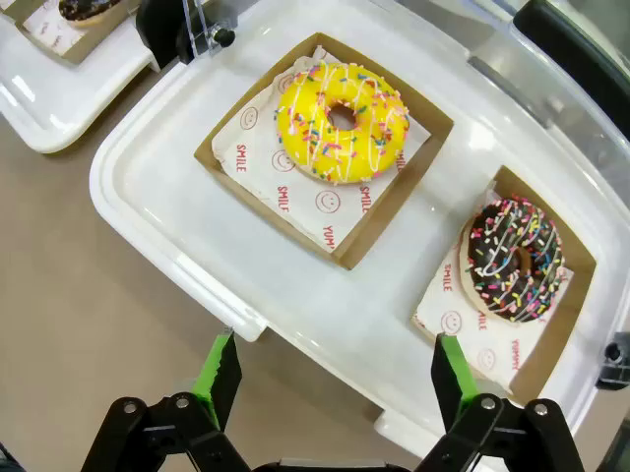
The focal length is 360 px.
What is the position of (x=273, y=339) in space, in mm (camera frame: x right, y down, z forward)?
(-33, 68, 244)

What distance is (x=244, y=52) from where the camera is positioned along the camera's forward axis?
272mm

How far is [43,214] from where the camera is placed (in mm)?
236

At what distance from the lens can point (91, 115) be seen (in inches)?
9.18

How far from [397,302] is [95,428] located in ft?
0.842

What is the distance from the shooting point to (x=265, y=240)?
250 mm

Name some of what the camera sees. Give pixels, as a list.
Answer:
- yellow sprinkled donut [342,122]

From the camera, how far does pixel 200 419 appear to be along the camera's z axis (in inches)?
3.34

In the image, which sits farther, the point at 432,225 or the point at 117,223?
the point at 432,225

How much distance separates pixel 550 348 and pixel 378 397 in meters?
0.151

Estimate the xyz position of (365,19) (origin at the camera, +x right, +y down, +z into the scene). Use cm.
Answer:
(4.3, -21.4, 29.3)

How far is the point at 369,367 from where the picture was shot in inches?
9.60

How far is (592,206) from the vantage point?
0.946 feet

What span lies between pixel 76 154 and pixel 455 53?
355 mm

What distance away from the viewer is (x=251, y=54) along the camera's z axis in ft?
0.894

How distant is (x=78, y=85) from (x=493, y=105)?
1.257ft
